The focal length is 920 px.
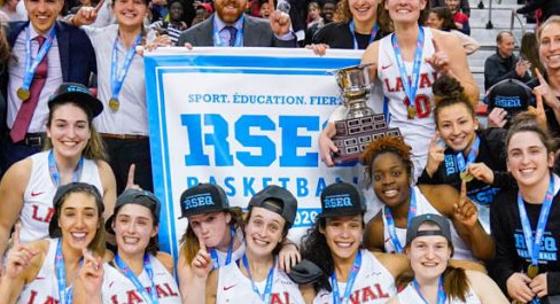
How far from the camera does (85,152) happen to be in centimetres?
445

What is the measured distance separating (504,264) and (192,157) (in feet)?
5.71

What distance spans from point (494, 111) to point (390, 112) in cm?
54

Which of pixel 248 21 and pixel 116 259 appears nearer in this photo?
pixel 116 259

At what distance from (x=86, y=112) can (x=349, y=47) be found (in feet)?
4.95

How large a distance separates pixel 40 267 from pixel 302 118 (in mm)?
1612

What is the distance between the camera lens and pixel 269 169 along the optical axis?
4880 mm

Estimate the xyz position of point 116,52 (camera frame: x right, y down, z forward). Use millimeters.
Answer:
(-865, -527, 4990)

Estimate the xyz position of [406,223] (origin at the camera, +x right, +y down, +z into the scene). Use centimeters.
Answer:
(59, 33, 422)

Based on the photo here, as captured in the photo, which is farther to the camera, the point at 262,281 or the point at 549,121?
the point at 549,121

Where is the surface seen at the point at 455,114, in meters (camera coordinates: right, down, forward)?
(0.82, -0.18, 4.29)

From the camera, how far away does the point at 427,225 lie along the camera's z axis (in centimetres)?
371

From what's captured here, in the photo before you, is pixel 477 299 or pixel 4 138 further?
pixel 4 138

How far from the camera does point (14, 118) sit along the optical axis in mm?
4847

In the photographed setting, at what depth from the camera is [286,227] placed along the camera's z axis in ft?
13.2

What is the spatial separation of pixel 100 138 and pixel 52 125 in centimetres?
43

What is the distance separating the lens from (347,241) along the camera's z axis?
12.7 ft

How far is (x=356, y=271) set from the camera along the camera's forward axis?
3.91 meters

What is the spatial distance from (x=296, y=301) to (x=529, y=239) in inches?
42.0

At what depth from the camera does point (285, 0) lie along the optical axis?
12.0 meters

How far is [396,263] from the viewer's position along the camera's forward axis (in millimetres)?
4000
